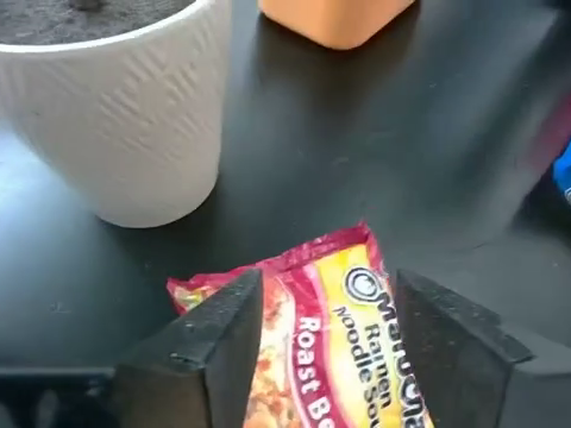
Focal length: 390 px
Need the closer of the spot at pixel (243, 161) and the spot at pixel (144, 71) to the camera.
the spot at pixel (144, 71)
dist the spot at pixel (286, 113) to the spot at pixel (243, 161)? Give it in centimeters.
5.9 cm
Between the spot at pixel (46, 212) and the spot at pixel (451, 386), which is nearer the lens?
the spot at pixel (451, 386)
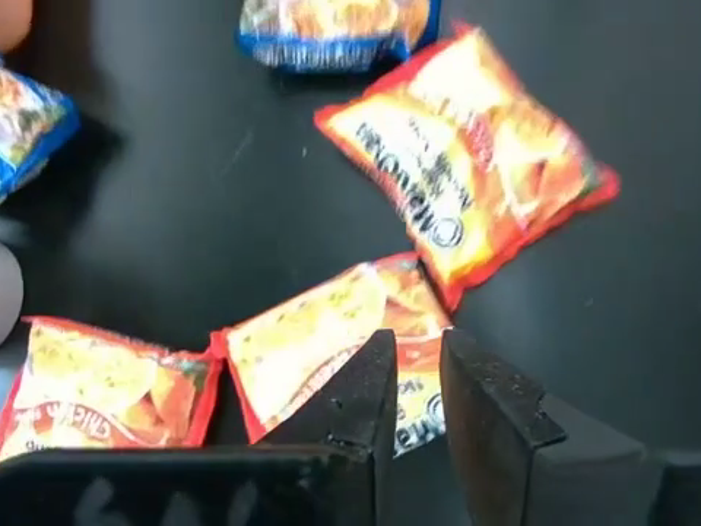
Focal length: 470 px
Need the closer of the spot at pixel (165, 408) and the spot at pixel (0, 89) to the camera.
the spot at pixel (165, 408)
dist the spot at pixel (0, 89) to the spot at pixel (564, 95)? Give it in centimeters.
38.0 cm
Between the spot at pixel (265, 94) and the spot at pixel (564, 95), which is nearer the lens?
the spot at pixel (564, 95)
